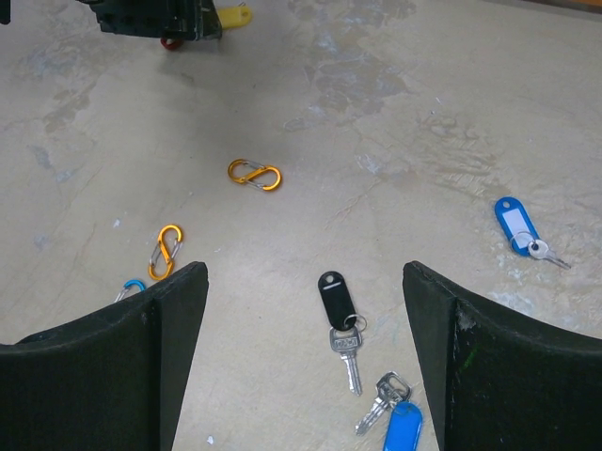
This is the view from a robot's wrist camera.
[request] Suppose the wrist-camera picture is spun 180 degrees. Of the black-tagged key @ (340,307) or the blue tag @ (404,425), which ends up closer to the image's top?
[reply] The blue tag.
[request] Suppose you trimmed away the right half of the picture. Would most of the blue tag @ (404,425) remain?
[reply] No.
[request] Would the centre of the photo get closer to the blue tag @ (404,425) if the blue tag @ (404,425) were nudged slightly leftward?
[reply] Yes.
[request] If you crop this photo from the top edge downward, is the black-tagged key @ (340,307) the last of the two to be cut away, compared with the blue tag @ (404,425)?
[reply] No.
